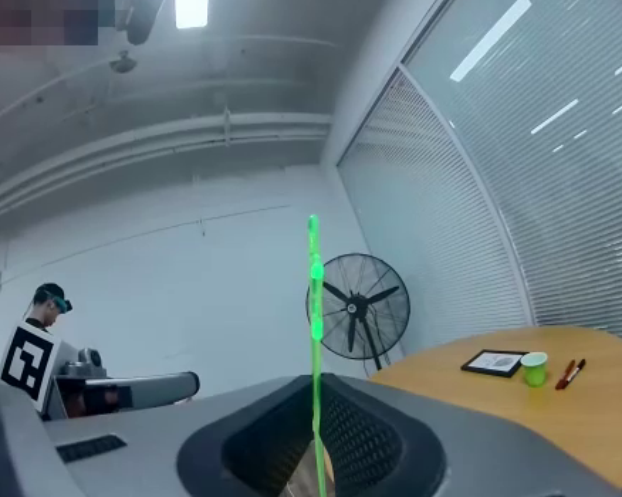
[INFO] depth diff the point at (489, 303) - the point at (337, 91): -0.87 m
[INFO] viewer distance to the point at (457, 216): 1.04 m
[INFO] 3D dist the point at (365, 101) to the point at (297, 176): 1.02 m
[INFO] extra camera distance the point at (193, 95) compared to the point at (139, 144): 0.30 m
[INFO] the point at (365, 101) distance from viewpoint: 1.50 m
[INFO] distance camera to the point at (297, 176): 2.25 m
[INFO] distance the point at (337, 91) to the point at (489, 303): 2.08 m
